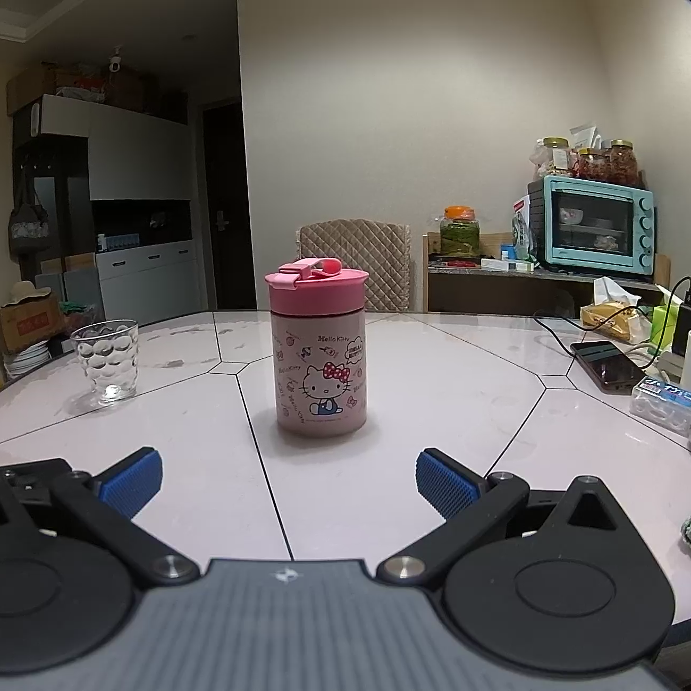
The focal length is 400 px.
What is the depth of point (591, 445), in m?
0.268
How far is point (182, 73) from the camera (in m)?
2.352
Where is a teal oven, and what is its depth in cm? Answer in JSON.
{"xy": [586, 224], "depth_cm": 94.6}
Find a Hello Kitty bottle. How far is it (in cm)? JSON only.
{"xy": [317, 298], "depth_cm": 30.1}
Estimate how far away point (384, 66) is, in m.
1.204
